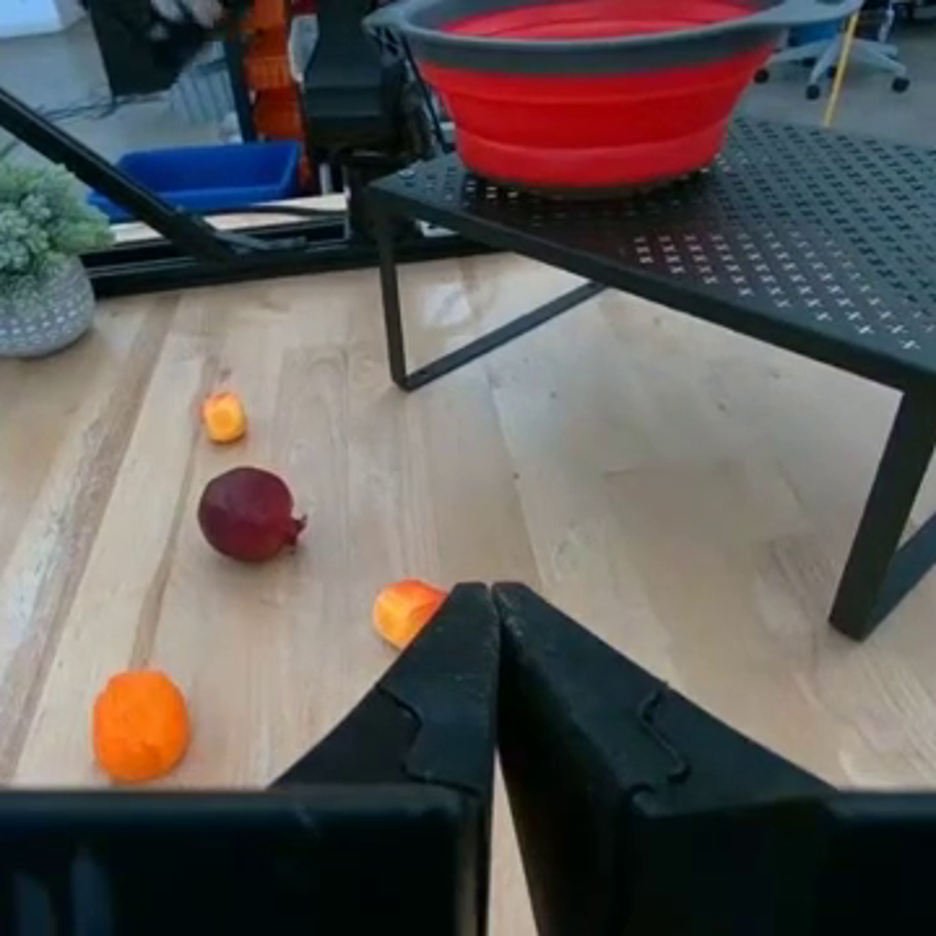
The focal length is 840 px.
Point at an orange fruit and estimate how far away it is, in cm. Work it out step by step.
Pixel: (409, 601)
Opposite edges: (382, 634), (422, 583)
Size in the image = √((422 - 382)² + (634 - 583)²) = 65 px
True size ≈ 2.9 cm
Distance from the camera = focal length · true size / size in the image = 840 · 2.9 / 65 = 37.5 cm
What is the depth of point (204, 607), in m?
0.417
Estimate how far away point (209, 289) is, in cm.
71.4
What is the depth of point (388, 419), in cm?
53.3
